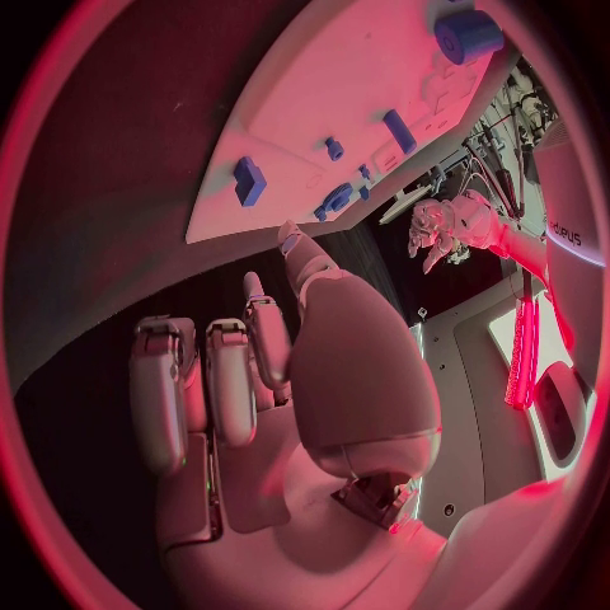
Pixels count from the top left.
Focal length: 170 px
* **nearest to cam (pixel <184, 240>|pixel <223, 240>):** pixel <184, 240>
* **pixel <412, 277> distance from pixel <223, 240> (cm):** 277.4
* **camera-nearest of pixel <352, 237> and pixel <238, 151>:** pixel <238, 151>
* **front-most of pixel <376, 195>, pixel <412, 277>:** pixel <376, 195>
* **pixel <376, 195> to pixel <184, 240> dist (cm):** 53.6
